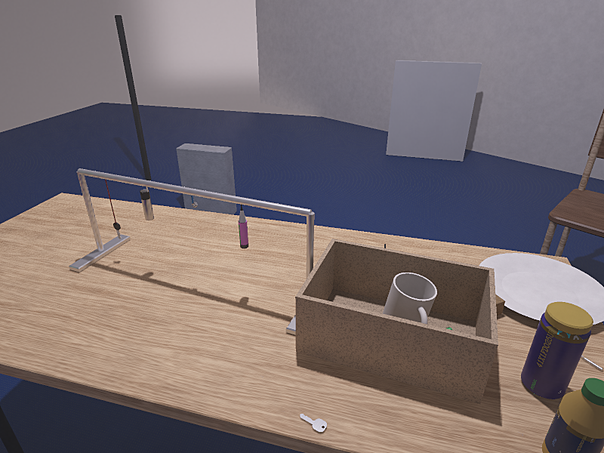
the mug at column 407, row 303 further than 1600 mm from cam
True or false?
False.
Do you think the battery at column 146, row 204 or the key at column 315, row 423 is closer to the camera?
key
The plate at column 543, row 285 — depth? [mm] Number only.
883
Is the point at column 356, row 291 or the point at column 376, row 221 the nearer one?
point at column 356, row 291
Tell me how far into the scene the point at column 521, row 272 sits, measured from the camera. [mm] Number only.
923
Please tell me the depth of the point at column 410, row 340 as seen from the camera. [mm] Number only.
617
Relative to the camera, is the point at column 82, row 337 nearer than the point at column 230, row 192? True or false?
True.
